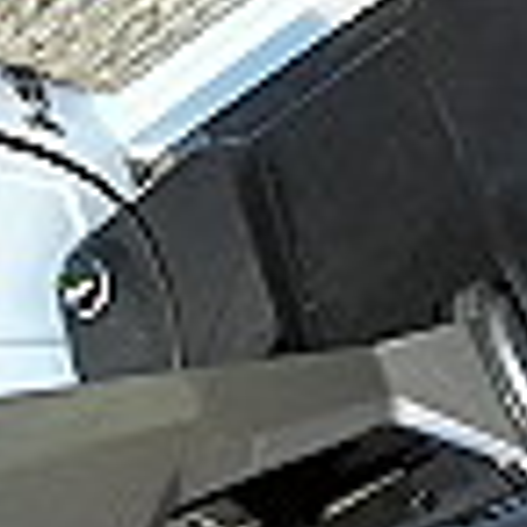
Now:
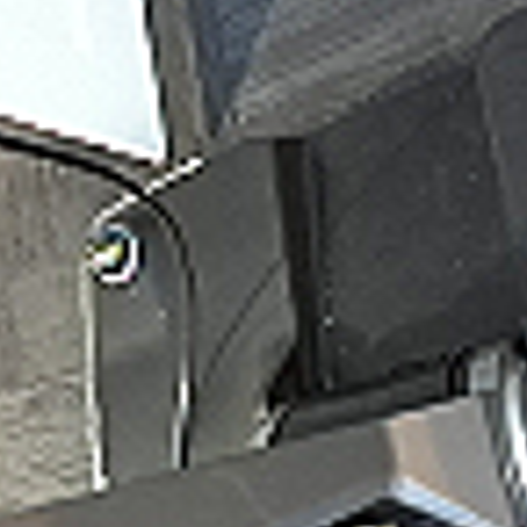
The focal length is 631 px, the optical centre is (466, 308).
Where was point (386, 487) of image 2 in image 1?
[385, 409]
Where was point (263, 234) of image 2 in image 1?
[229, 237]
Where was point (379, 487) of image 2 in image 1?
[378, 409]
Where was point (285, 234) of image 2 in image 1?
[250, 232]
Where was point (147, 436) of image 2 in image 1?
hidden
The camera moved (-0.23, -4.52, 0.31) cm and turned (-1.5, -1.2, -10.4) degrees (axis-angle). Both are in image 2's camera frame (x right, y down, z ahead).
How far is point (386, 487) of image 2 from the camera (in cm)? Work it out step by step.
Same point in image 1: (385, 409)
Lens distortion: small
With the camera's turn undone = (385, 409) rotated by (1.5, 1.2, 10.4) degrees = (383, 377)
Disparity in y = 377 - 487 = -110 px
Pixels from centre = 377 - 308 = 69 px
Depth = (focal length * move down - pixels from centre * move ahead) / disparity = (631 * (-4.52) - 69 * 0.31) / (-110) = (-2852.12 - 21.39) / (-110) = -2873.51 / (-110) = 26.1 cm
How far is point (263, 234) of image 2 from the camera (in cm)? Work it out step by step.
Same point in image 1: (229, 237)
Lens distortion: small
With the camera's turn undone = (229, 237) rotated by (1.5, 1.2, 10.4) degrees = (261, 181)
Disparity in y = 181 - 234 = -53 px
Pixels from centre = 181 - 308 = -127 px
Depth = (focal length * move down - pixels from centre * move ahead) / disparity = (631 * (-4.52) - (-127) * 0.31) / (-53) = (-2852.12 - (-39.37)) / (-53) = -2812.75 / (-53) = 53.1 cm
